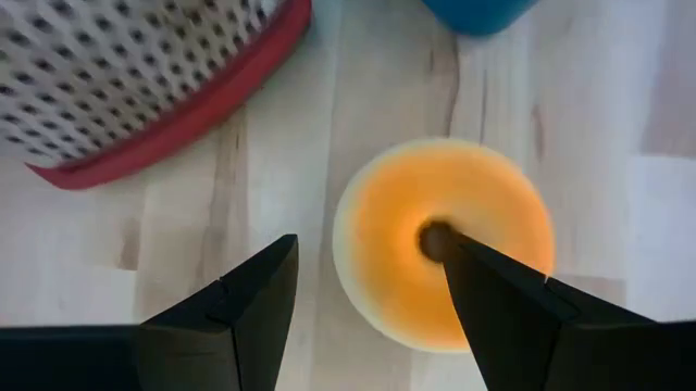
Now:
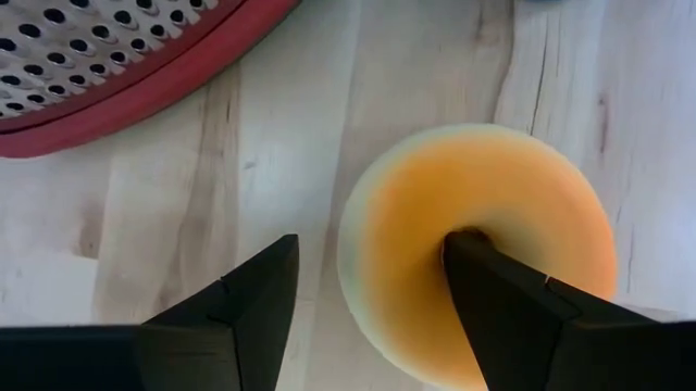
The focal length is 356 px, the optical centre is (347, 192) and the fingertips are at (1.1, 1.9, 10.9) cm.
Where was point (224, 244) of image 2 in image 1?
[239, 251]
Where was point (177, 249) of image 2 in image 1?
[201, 257]
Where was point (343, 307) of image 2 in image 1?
[344, 302]
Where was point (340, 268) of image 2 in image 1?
[338, 267]
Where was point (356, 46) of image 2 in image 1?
[335, 84]
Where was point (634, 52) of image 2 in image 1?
[556, 73]
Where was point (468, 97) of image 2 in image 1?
[427, 116]
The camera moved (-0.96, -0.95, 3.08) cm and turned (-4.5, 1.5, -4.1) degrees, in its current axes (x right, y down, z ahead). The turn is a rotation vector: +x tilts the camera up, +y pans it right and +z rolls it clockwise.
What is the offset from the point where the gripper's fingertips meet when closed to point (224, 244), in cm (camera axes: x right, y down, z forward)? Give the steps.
In image 1: (239, 251)
Lens distortion: small
Corrected for the turn = (239, 251) rotated by (4.5, -1.5, 4.1) degrees = (227, 215)
Shift in y = 215 − 244 = -29 px
Pixels from centre = 215 − 192 = 23 px
Depth = (focal length × move down − pixels from centre × move ahead) / shift = (356 × (-0.95) − 23 × 3.08) / (-29) = (-338.2 − 70.84) / (-29) = -409.04 / (-29) = 14.1 cm
Right of the camera = (x − centre x) × depth / focal length = (224 − 347) × 14.1 / 356 = -4.9 cm
Down from the camera = (y − centre y) × depth / focal length = (244 − 192) × 14.1 / 356 = 2.1 cm
Offset = (right, down, depth) − fingertips = (-4.9, 2.1, 14.1) − (1.1, 1.9, 10.9) = (-6.0, 0.2, 3.2) cm
Between the fingers? no
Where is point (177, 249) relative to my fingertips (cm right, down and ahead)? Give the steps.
In image 1: (201, 257)
Lens distortion: small
Corrected for the turn = (201, 257) rotated by (4.5, -1.5, 4.1) degrees = (188, 218)
Shift in y = 218 − 249 = -31 px
Pixels from centre = 218 − 192 = 26 px
Depth = (focal length × move down − pixels from centre × move ahead) / shift = (356 × (-0.95) − 26 × 3.08) / (-31) = (-338.2 − 80.08) / (-31) = -418.28 / (-31) = 13.5 cm
Right of the camera = (x − centre x) × depth / focal length = (177 − 347) × 13.5 / 356 = -6.4 cm
Down from the camera = (y − centre y) × depth / focal length = (249 − 192) × 13.5 / 356 = 2.2 cm
Offset = (right, down, depth) − fingertips = (-6.4, 2.2, 13.5) − (1.1, 1.9, 10.9) = (-7.5, 0.3, 2.6) cm
Between the fingers? no
